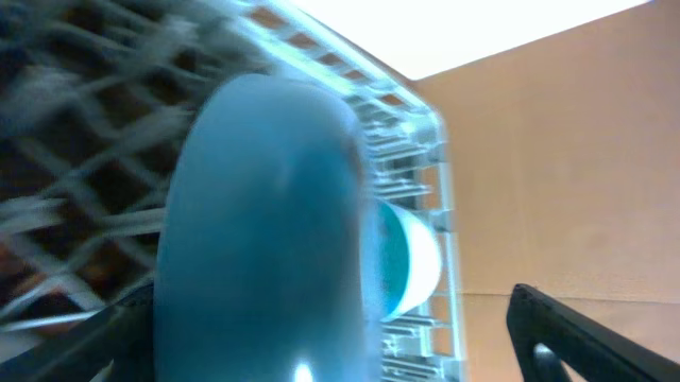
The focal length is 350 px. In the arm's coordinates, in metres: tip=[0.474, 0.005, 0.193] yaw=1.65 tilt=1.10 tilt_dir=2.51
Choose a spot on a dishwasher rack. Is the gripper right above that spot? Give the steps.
Dishwasher rack: pixel (431, 181)
Going straight down, the gripper lands at: (83, 305)
Error right in the picture ≈ 0.363 m
Error up in the picture ≈ 0.165 m
Picture right, in the arm's axes = (cos(yaw), sin(yaw)) = (cos(1.65), sin(1.65)) = (-0.079, 0.997)
Picture up, in the arm's axes = (-sin(yaw), cos(yaw)) = (-0.997, -0.079)
Move = error right · picture right + error up · picture up = 0.363 · (-0.079, 0.997) + 0.165 · (-0.997, -0.079) = (-0.193, 0.349) m
Target = tip + move = (0.474, 0.005) + (-0.193, 0.349) = (0.281, 0.354) m
Distance to move = √((-0.193)² + 0.349²) = 0.399 m
Lined up (within 0.02 m)? 0.399 ≥ 0.02, so no
